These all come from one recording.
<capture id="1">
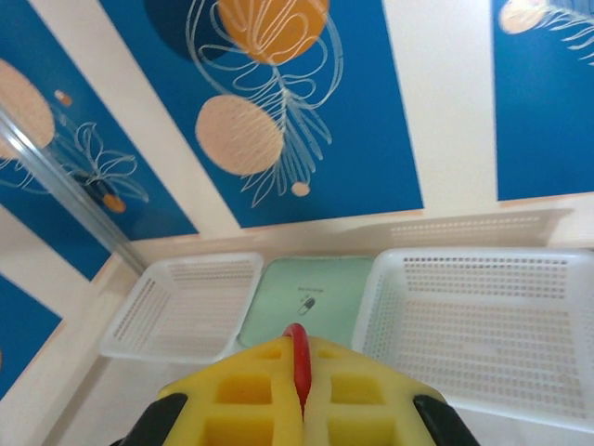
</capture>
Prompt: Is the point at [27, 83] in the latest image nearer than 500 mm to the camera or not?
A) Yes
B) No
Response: B

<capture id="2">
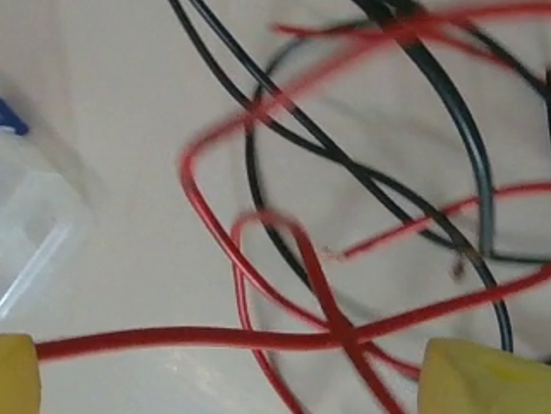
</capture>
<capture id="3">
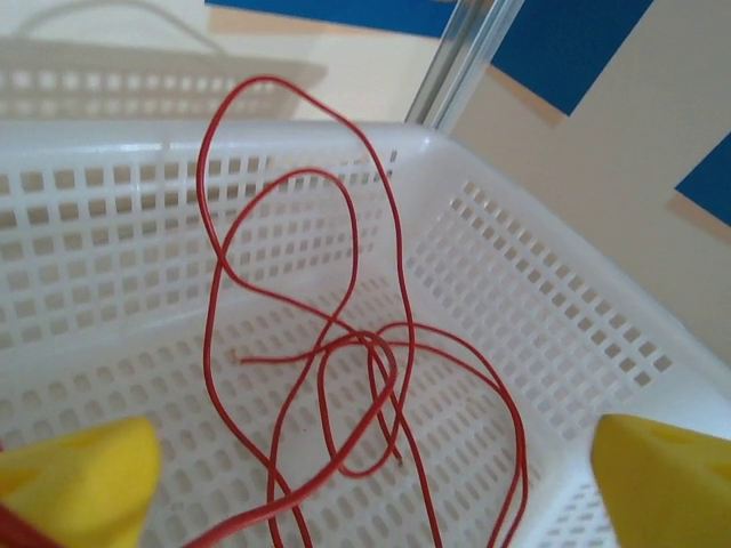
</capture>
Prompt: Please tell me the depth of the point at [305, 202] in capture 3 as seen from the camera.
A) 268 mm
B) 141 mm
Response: A

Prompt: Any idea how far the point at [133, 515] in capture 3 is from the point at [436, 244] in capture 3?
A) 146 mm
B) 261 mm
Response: B

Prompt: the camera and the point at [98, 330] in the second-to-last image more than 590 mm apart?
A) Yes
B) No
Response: B

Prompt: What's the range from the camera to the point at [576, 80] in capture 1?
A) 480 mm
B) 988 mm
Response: A

